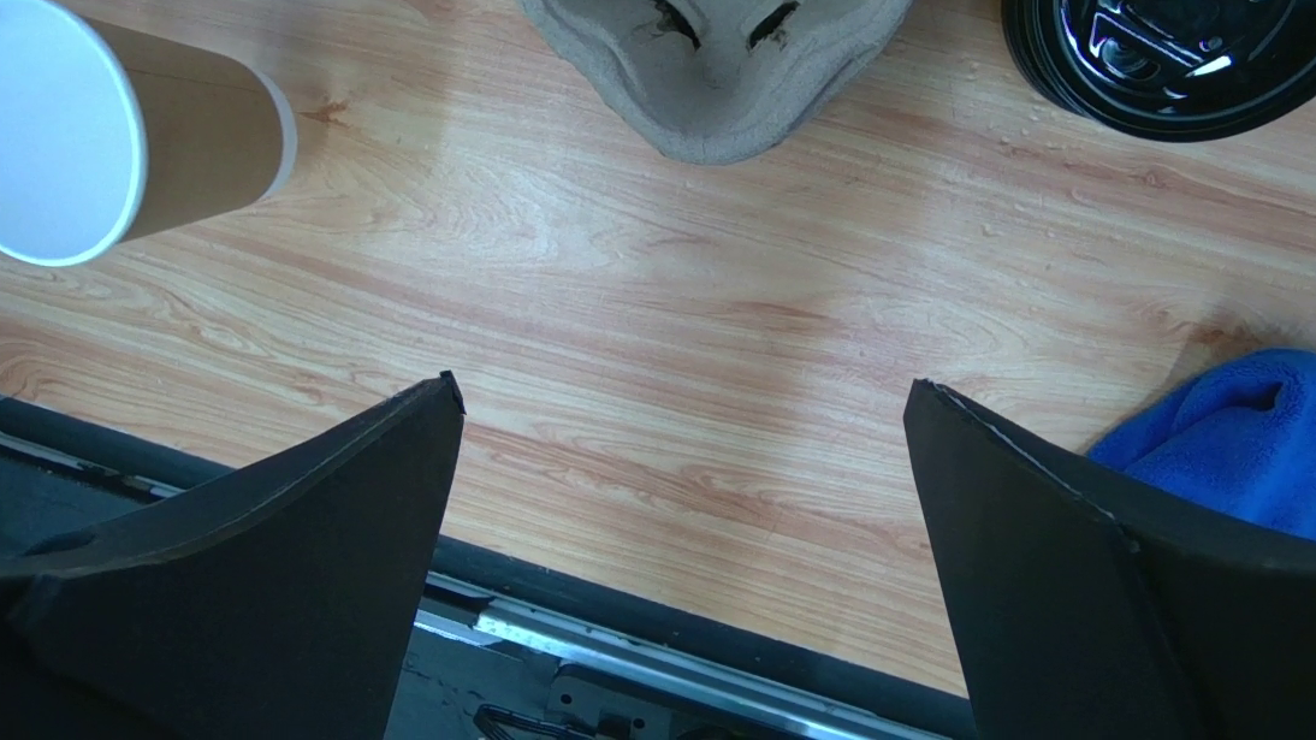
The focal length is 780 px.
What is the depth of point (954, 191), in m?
0.32
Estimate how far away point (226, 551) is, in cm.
7.5
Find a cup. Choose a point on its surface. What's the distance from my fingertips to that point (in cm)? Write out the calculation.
Where the fingertips would meet: at (680, 393), depth ≈ 14.9 cm
Cup: at (108, 134), depth ≈ 25.9 cm
Ahead = object depth - fingertip depth = 25.9 - 14.9 = 11.0 cm
Right of the fingertips ≈ -19.3 cm
Down from the fingertips ≈ -7.4 cm
Straight-line distance = √(ahead² + right² + down²) = √(11.0² + (-19.3)² + (-7.4)²) = 23.4 cm
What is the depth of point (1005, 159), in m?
0.32
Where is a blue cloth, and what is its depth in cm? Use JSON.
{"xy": [1285, 440], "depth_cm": 27.2}
